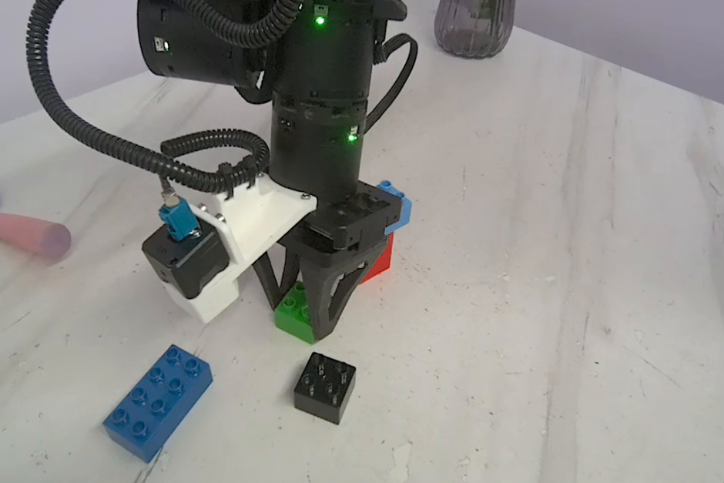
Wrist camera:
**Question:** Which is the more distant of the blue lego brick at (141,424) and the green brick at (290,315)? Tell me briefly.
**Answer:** The green brick is the more distant one.

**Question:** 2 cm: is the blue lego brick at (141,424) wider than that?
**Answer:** Yes

